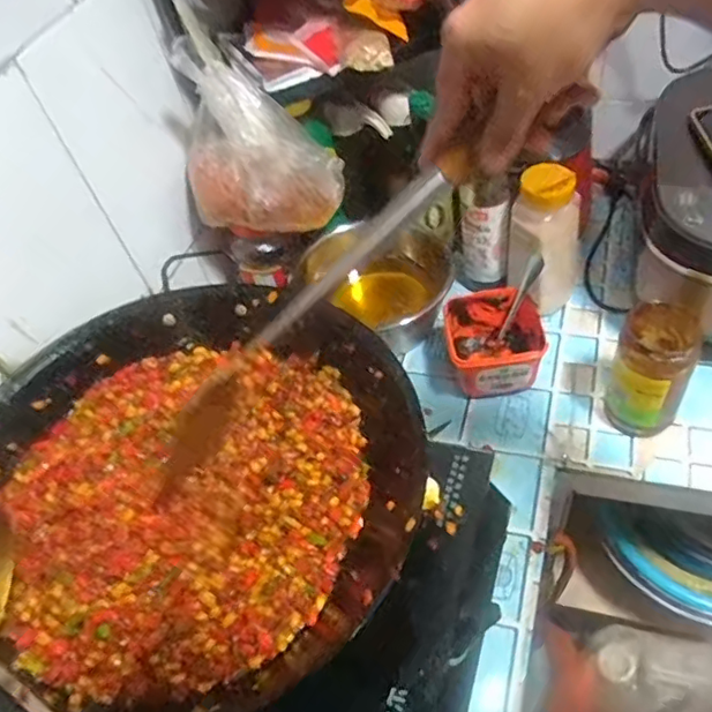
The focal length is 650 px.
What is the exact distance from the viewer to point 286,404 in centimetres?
59.6

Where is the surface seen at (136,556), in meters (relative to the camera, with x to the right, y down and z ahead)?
(-0.164, 0.154, 0.510)

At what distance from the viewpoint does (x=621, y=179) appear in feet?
3.220

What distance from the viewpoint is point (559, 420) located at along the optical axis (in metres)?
0.749

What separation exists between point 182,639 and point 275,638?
0.216ft

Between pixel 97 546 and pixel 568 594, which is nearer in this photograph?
pixel 97 546

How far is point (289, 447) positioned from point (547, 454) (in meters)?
0.316

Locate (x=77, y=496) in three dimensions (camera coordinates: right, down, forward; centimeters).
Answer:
(-22.9, 11.9, 56.7)

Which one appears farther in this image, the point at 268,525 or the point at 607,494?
the point at 607,494

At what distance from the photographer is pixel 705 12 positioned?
271 millimetres

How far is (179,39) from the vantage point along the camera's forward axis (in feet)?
2.504

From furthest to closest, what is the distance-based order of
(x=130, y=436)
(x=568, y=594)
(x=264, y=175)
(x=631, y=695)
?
(x=568, y=594) → (x=631, y=695) → (x=264, y=175) → (x=130, y=436)

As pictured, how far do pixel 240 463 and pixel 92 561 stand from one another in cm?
13.1

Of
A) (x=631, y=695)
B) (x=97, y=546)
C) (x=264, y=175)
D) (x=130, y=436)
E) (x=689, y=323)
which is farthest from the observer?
(x=631, y=695)

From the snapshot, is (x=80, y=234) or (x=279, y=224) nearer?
(x=80, y=234)

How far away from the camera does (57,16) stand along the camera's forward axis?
0.634 meters

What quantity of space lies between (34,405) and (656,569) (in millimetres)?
816

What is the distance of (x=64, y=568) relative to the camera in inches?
20.60

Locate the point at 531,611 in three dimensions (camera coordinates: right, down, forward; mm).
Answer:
(177, 256, 626)

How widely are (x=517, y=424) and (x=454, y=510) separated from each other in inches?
7.74

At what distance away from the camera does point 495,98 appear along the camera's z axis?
0.319m

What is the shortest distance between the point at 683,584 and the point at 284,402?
662 mm

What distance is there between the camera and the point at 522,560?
65.9cm
